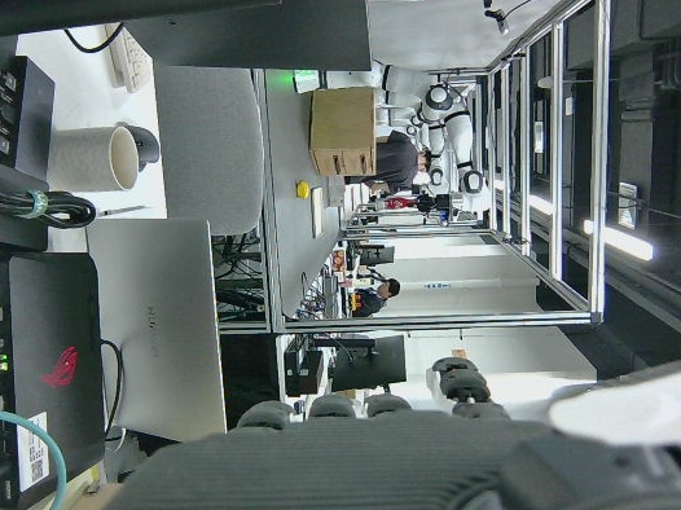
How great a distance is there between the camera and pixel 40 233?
0.75 m

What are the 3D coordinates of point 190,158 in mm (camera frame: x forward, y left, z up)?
(1230, 304, 196)

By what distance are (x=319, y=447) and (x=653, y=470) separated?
5.3cm

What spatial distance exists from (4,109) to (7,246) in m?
0.17

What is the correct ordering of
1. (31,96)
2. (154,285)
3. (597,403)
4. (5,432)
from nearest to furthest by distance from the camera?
(597,403) → (5,432) → (31,96) → (154,285)

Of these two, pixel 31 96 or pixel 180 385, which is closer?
pixel 31 96

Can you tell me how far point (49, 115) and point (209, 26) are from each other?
0.775ft

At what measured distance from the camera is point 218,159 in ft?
4.00

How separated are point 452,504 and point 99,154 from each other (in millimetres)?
772

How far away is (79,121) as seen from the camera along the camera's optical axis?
33.83 inches

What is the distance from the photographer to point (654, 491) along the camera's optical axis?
0.250ft

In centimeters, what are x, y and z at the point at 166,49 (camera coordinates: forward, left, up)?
(83.9, 24.1, 28.4)

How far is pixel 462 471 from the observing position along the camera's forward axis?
9.4 centimetres

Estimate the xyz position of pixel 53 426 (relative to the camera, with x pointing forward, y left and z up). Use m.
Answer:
(0.697, 0.333, -0.199)

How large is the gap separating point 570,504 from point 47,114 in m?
0.84

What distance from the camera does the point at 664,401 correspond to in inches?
4.42

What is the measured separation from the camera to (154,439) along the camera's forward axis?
106.1cm

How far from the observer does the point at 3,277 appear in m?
0.65

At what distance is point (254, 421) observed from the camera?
0.14 m

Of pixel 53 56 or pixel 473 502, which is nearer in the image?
pixel 473 502

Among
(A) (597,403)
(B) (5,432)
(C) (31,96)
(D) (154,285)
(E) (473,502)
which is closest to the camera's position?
(E) (473,502)
